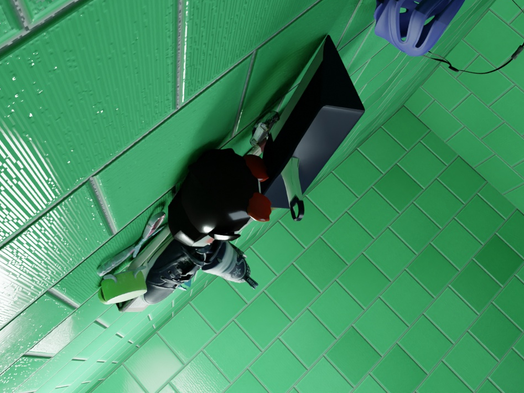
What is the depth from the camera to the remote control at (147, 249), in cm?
99.0
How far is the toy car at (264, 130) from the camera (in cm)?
89.1
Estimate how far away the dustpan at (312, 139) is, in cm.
78.2
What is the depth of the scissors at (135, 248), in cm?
90.0
